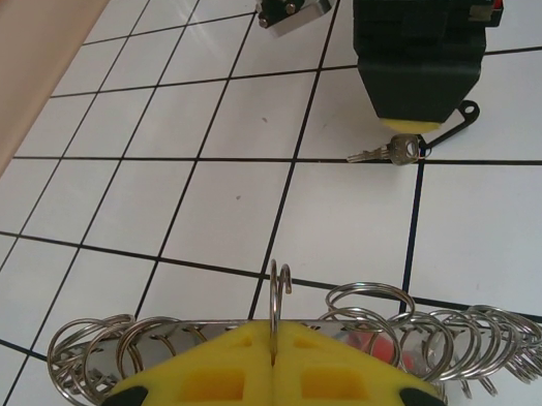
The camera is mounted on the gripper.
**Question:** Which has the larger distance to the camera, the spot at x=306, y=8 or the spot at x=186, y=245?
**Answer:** spot at x=186, y=245

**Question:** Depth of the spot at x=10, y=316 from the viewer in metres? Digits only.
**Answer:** 0.383

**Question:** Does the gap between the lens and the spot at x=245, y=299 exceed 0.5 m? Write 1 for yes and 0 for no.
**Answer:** 0

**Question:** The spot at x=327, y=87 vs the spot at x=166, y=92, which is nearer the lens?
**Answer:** spot at x=327, y=87

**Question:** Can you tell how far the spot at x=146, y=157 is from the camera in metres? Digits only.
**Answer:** 0.414

